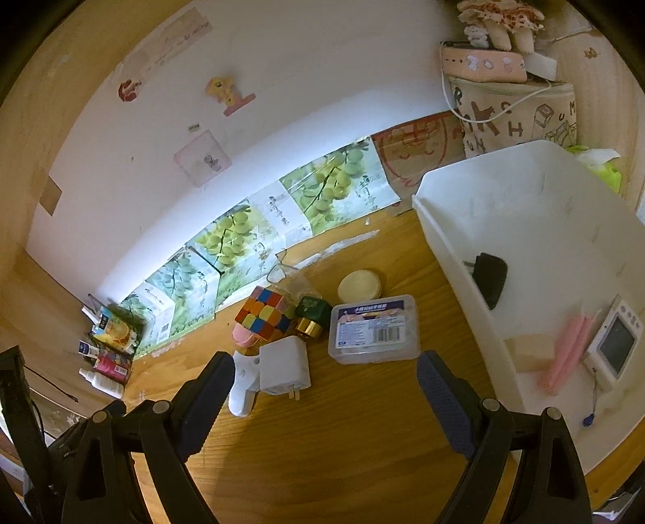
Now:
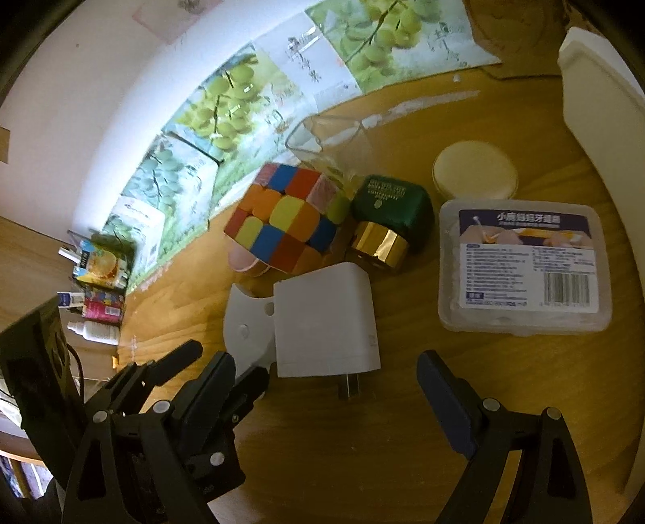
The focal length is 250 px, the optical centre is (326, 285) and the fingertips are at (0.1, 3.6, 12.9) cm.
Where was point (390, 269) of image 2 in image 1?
[314, 339]
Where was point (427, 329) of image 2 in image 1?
[333, 366]
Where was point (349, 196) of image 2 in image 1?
[295, 305]
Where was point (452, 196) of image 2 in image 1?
[342, 301]
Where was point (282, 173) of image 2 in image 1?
[264, 293]
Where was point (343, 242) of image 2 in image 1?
[292, 327]
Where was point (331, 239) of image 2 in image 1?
[287, 325]
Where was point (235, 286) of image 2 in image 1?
[236, 351]
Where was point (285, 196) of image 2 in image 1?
[266, 305]
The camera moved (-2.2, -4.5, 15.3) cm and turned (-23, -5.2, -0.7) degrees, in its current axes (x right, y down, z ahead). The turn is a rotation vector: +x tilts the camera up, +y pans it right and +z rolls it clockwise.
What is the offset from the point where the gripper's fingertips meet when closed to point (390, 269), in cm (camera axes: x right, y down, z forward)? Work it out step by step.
In image 1: (314, 339)
Lens distortion: small
Without the rotation = (314, 339) rotated by (23, 5.2, 0.7) degrees = (337, 237)
Parallax in x = 337 - 390 = -53 px
Pixels from centre = 337 - 326 = 11 px
Depth = (focal length * move right - pixels from centre * move ahead) / parallax = (250 * (-2.2) - 11 * 15.3) / (-53) = (-550 - 168.3) / (-53) = -718.3 / (-53) = 13.6 cm
Right of the camera = (x - centre x) * depth / focal length = (390 - 326) * 13.6 / 250 = 3.5 cm
Down from the camera = (y - centre y) * depth / focal length = (269 - 285) * 13.6 / 250 = -0.9 cm
Offset = (right, down, depth) - fingertips = (3.5, -0.9, 13.6) - (0.1, 3.6, 12.9) = (3.4, -4.5, 0.7) cm
Is that point where the fingertips would close? no
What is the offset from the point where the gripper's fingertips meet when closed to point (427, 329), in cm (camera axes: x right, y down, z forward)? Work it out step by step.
In image 1: (333, 366)
Lens distortion: too large to triangulate
Depth by eye: about 12.5 cm
Right of the camera: about 5.4 cm
Down from the camera: about 2.4 cm
Offset = (right, down, depth) - fingertips = (5.4, 2.4, 12.5) - (0.1, 3.6, 12.9) = (5.3, -1.2, -0.4) cm
Is that point where the fingertips would close? no
